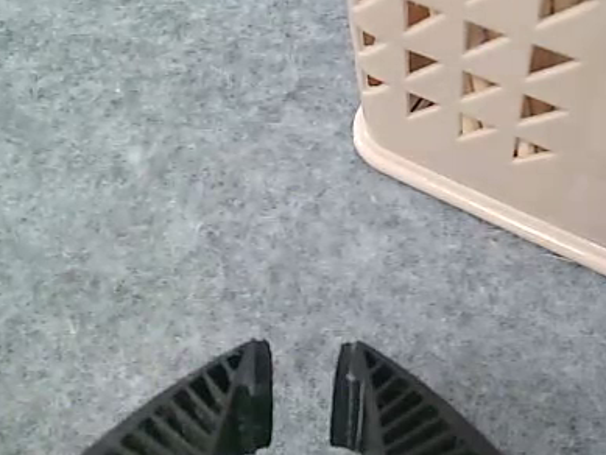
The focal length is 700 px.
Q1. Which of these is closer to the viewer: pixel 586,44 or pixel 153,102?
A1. Looks like pixel 586,44.

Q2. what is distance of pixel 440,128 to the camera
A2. 19 centimeters or so.

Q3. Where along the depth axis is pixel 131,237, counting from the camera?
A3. It's roughly 22 centimeters from the lens.

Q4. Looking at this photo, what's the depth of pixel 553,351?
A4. About 18 centimeters from the camera.

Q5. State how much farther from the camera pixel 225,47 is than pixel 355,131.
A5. Close to 3 centimeters.

